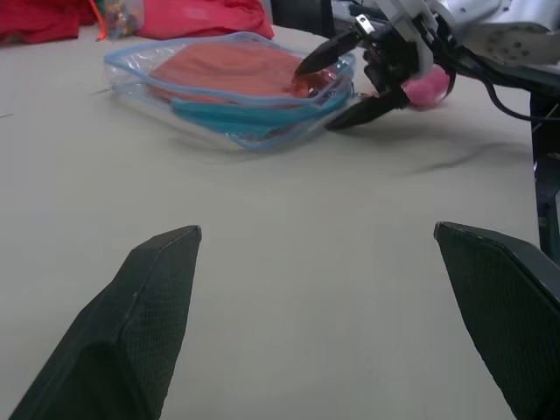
Prompt: How distant is the spot at (226,108) from the spot at (185,242)? Report lengths in centimetres. No need to be exact. Spell it out.
Response: twenty-one centimetres

Prompt: Depth of the spot at (226,108) from the viewer? Report lengths in centimetres. No need to be exact. Spell it out.
Response: twenty-seven centimetres

Prompt: Where along the depth axis is the spot at (541,260), counting from the camera? Report lengths in centimetres. No need to be exact. Spell it out.
Response: seven centimetres

Prompt: Which one is more in the foreground, the spot at (88,40) or the spot at (400,63)?
Response: the spot at (400,63)

Prompt: What's the z-distance of the spot at (342,76) from the camera? Report lengths in centimetres. No need to be exact. Spell it out.
Response: thirty-six centimetres

Prompt: How far back from the lens is the spot at (264,76)? Report lengths in centimetres. No need to be exact. Spell it out.
Response: thirty-six centimetres

Prompt: What's the depth to the spot at (185,242)? Report lengths in centimetres. No need to be exact. Spell it out.
Response: nine centimetres

